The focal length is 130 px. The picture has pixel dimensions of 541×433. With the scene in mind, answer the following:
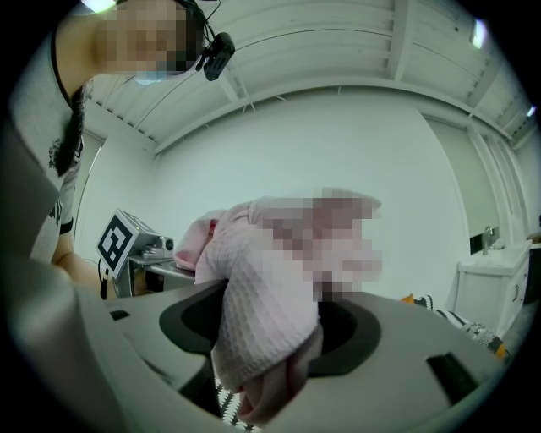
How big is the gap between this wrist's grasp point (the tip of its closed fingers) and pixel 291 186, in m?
0.936

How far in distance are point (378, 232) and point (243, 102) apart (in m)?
1.848

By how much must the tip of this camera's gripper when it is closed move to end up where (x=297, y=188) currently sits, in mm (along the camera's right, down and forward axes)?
(213, -256, 858)

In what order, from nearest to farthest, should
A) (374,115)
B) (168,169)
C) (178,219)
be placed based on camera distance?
1. (374,115)
2. (178,219)
3. (168,169)

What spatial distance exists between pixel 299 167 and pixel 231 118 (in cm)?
124.9

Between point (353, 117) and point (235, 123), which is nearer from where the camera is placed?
point (353, 117)

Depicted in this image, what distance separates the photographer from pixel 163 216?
1.434 meters

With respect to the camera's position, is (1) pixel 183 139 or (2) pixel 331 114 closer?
(2) pixel 331 114

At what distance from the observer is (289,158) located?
104.8cm

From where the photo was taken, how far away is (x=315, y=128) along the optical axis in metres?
1.032

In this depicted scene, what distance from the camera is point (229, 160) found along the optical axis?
1259mm

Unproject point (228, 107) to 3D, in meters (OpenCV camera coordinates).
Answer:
(-0.528, -1.323, 1.275)

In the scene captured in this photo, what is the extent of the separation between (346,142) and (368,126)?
0.312 metres

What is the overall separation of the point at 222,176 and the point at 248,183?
330 millimetres

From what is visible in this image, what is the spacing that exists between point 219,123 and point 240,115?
34.2 centimetres

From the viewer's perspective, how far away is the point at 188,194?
4.428ft

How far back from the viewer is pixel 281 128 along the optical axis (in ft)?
3.759

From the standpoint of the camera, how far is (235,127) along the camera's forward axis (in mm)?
1362

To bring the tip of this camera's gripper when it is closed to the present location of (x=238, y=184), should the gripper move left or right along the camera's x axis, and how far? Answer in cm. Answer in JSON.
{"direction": "left", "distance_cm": 29.4}

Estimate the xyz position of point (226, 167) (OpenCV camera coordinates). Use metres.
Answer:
(-0.459, -0.484, 1.247)

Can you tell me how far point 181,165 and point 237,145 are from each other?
97.4 centimetres

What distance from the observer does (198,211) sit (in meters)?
1.241

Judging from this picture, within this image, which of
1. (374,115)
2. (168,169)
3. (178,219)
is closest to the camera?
(374,115)

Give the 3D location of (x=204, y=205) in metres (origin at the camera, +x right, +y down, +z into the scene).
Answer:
(-0.690, -0.088, 1.229)

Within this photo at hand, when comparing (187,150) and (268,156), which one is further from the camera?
(187,150)

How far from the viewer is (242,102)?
1.222 metres
